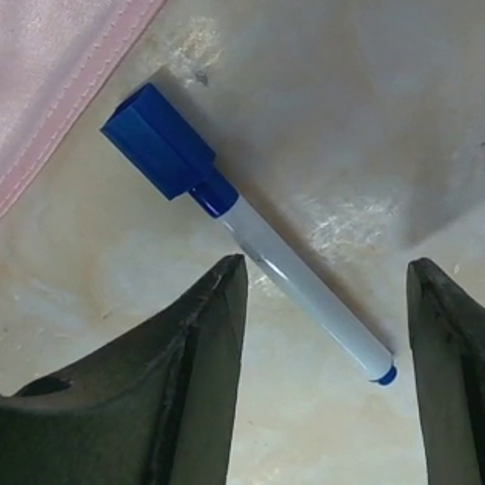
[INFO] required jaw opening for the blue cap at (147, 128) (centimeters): 1.5
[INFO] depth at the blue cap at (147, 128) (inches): 5.2
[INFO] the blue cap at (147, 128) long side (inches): 1.3
